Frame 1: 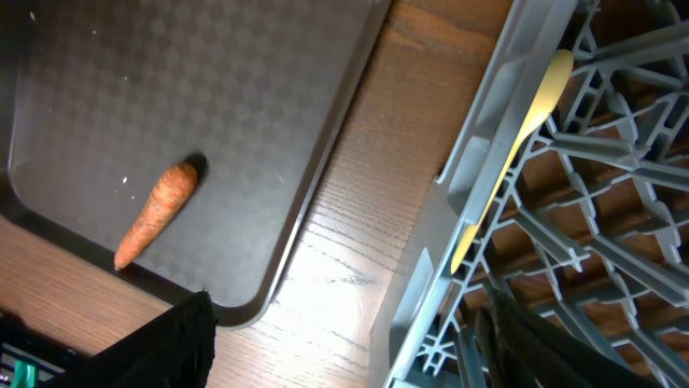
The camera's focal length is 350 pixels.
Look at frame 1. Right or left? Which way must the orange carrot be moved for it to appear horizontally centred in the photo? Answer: right
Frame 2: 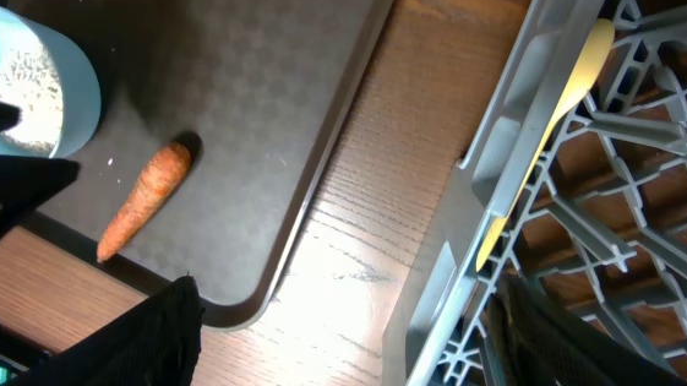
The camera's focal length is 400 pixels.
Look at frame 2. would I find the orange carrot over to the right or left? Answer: left
